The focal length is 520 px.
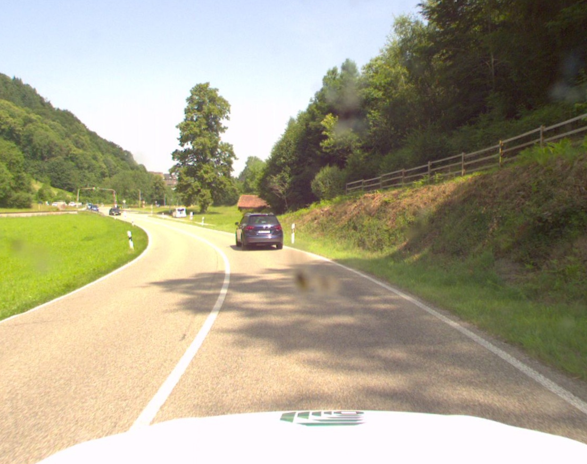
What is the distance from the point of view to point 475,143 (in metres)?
26.0

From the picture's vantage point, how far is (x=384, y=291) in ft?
32.7

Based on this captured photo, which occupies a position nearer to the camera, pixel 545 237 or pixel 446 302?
pixel 446 302

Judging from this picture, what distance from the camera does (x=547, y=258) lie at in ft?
32.2

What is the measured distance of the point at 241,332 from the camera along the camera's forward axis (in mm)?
6860

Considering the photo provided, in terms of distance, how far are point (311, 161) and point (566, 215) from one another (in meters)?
43.5

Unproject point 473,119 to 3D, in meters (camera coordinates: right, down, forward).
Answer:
(11.11, -6.83, 30.93)

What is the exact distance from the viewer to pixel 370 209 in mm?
26567

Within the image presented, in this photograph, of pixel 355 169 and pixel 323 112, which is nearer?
pixel 355 169

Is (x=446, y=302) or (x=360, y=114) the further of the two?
(x=360, y=114)

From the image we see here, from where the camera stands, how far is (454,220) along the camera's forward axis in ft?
52.1

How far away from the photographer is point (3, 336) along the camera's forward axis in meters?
7.29

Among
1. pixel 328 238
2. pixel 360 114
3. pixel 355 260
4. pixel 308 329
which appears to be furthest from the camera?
pixel 360 114

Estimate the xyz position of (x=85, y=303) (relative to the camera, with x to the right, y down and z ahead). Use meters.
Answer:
(-3.84, 1.30, 9.85)

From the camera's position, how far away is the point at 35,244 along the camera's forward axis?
38820mm

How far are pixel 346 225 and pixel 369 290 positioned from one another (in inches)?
696

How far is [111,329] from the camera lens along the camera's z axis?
24.5 ft

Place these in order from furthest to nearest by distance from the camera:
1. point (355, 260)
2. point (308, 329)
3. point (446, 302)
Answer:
1. point (355, 260)
2. point (446, 302)
3. point (308, 329)

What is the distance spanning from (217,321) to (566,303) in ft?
16.5

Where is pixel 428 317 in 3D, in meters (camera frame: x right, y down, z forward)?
(1.94, 1.21, 7.34)

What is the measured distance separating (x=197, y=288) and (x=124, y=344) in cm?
480

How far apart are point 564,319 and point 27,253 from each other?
32.5 metres

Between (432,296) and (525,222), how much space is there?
3977 mm
